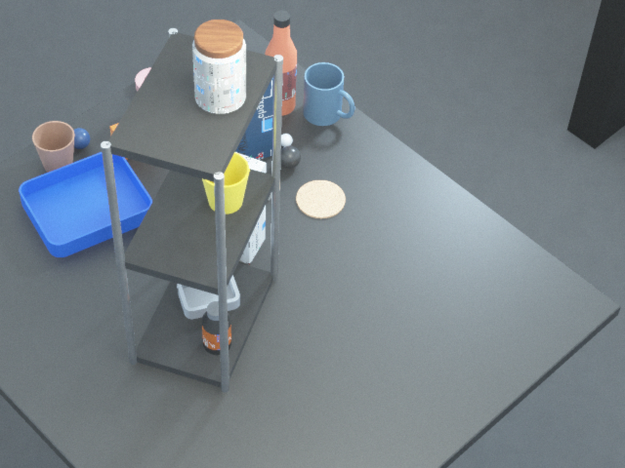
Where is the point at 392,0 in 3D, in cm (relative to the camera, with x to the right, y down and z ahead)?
(24.0, -70.5, 398.0)

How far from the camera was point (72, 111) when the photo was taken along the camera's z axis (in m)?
3.643

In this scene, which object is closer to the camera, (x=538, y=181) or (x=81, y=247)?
(x=81, y=247)

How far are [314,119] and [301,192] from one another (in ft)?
0.595

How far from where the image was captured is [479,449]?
3.013 m

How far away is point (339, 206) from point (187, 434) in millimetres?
547

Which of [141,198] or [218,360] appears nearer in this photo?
[218,360]

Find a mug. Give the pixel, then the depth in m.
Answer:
(324, 95), 2.502 m

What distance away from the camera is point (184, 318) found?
7.378ft

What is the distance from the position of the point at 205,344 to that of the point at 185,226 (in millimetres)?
248

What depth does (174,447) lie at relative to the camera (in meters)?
2.110

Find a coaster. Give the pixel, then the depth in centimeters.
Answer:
(320, 199), 244.4 centimeters

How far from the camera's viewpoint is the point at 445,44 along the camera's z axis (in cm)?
386.6

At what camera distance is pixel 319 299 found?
2.303m

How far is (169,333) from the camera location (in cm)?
222.8

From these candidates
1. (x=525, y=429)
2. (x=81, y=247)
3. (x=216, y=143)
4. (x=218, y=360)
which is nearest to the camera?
(x=216, y=143)

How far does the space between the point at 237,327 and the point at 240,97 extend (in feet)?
1.770

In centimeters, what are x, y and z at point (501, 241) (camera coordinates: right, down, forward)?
(34.3, 1.3, 240.1)

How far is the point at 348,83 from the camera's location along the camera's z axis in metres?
3.750
